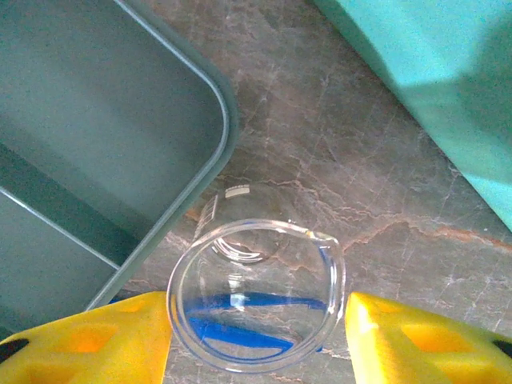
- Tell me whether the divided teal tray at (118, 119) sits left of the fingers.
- yep
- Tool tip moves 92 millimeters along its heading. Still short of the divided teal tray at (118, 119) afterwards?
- nope
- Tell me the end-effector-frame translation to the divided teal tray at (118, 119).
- left 58 millimeters / up 43 millimeters / forward 58 millimeters
